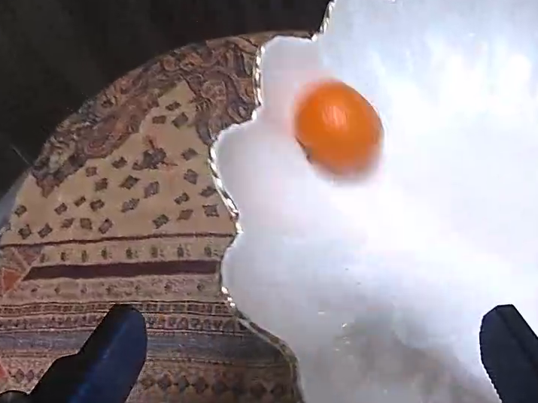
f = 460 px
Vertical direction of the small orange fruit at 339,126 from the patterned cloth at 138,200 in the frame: up
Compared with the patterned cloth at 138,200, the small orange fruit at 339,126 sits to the right in the photo.
